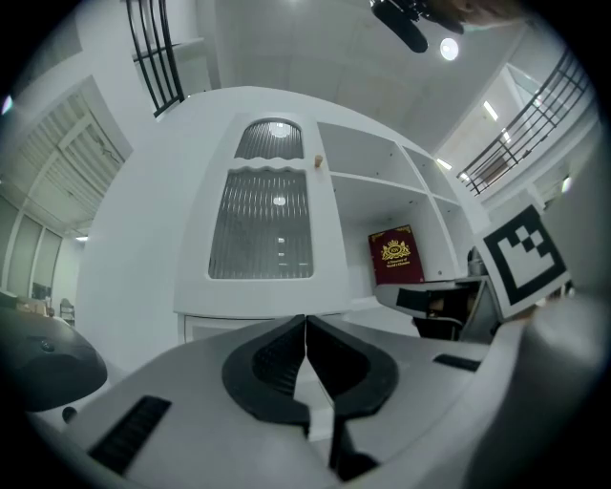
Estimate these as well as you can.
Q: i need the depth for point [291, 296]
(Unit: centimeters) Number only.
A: 22.2
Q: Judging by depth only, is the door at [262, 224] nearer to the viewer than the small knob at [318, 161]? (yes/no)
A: Yes.
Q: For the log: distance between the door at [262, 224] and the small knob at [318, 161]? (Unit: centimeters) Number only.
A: 20.5
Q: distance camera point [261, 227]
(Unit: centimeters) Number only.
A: 26.6
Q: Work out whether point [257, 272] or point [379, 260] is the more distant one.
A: point [379, 260]
